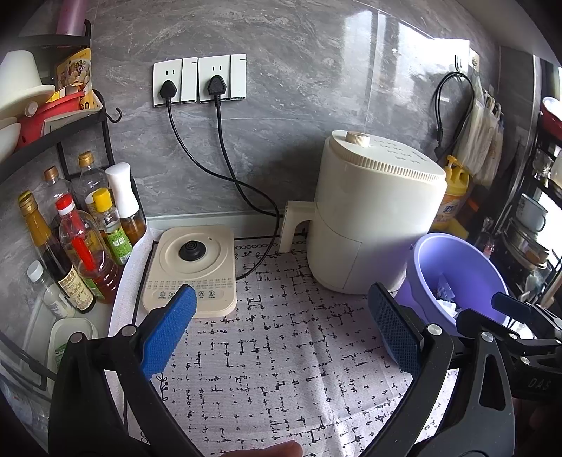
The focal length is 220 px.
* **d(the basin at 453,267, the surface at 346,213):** 23 centimeters.
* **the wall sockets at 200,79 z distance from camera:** 30 centimeters.
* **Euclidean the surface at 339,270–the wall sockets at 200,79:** 41 centimeters.
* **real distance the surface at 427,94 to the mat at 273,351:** 65 centimeters.
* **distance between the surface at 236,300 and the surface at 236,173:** 25 centimeters.
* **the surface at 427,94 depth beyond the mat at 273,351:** 8 centimeters.
